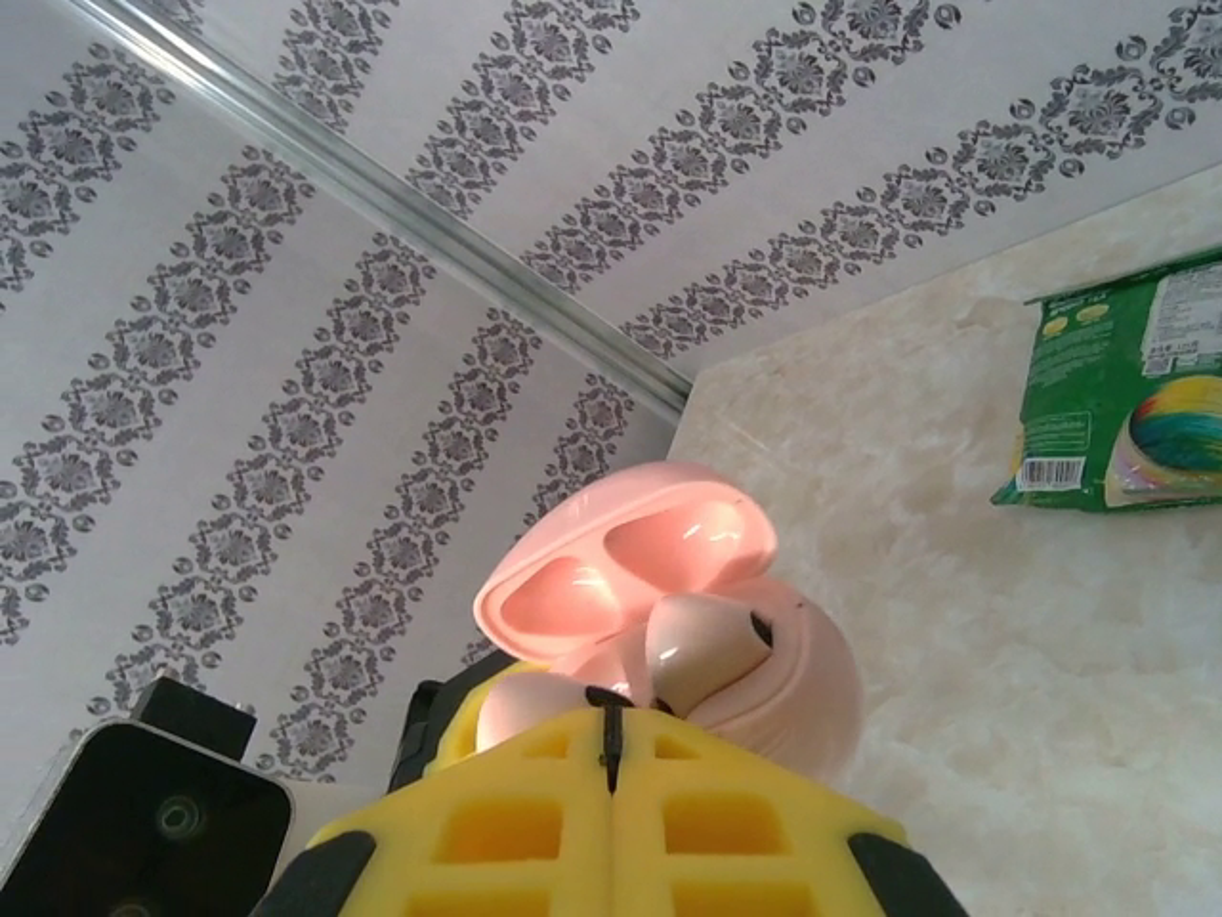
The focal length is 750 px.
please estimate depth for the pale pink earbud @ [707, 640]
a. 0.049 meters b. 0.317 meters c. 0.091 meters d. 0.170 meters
c.

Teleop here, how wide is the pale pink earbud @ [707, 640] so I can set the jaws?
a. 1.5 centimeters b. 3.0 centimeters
a.

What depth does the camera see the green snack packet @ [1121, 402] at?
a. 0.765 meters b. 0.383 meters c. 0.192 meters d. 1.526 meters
b.

